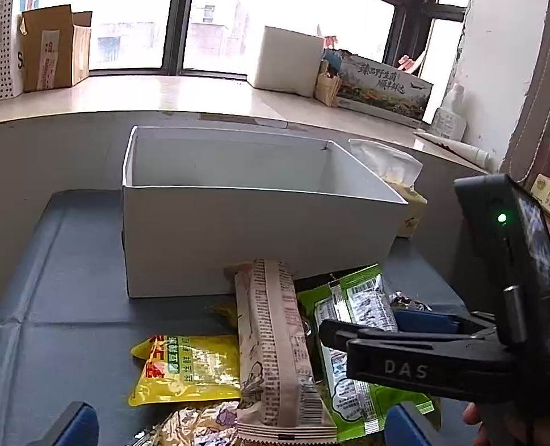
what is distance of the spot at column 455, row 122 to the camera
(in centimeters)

About 82.1cm

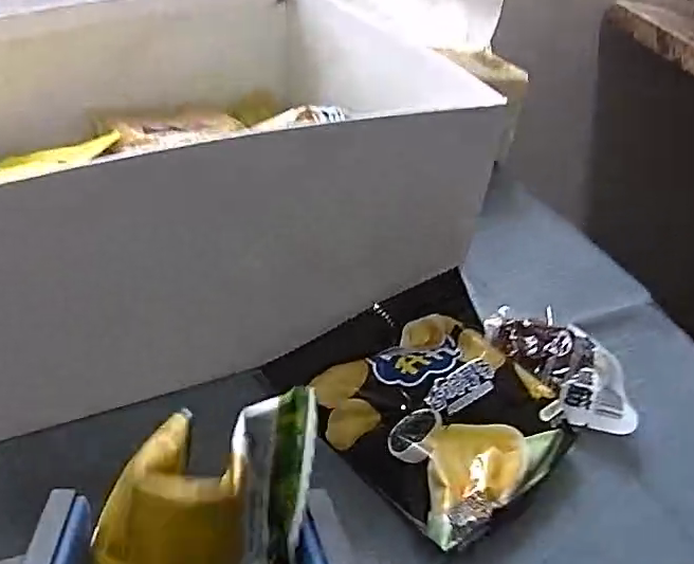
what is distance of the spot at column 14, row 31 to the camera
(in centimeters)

About 32.1cm

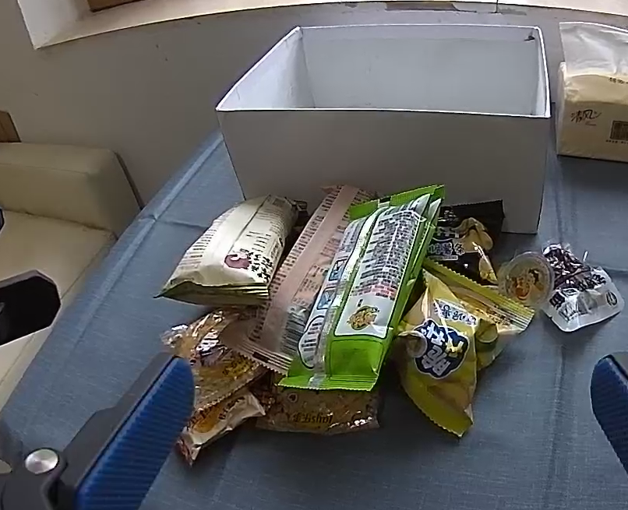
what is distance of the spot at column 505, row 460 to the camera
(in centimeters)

About 26.9cm

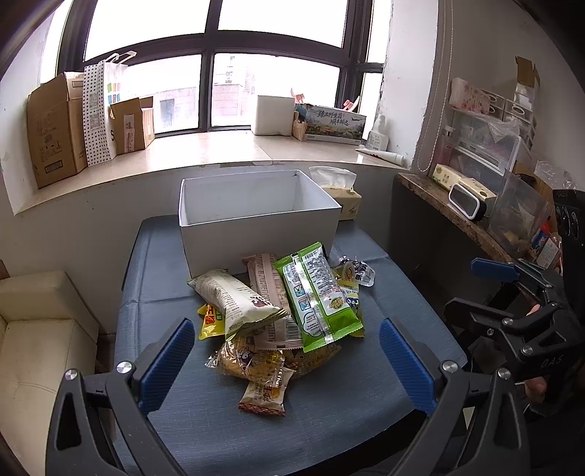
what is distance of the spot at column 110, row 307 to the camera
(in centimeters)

About 65.6cm

